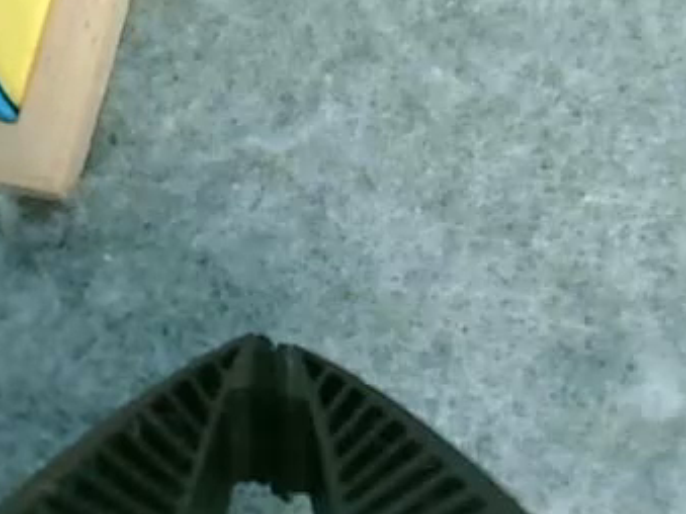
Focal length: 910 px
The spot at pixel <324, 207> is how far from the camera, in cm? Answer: About 14.6 centimetres.
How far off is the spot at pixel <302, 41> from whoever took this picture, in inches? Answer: About 5.9 inches.
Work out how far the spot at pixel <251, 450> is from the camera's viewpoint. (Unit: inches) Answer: About 4.6 inches.
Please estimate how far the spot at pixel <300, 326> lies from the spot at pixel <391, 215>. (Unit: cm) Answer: About 2.3 centimetres.
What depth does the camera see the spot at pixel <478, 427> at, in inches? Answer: About 5.6 inches.
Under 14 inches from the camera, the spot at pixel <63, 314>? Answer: Yes.
